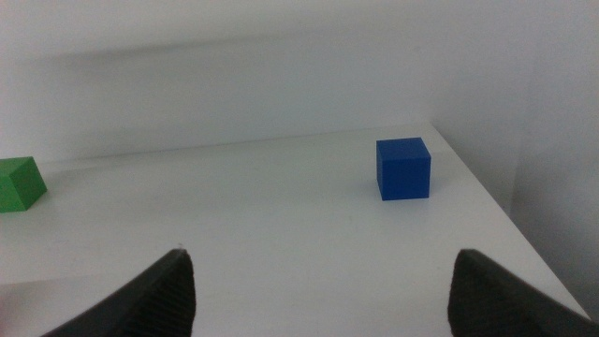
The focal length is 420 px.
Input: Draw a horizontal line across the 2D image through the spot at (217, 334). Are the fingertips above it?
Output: Yes.
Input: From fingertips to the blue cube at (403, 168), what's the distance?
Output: 0.343 m from the fingertips.
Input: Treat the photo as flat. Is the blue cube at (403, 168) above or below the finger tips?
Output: The blue cube at (403, 168) appears above the finger tips in the photo.
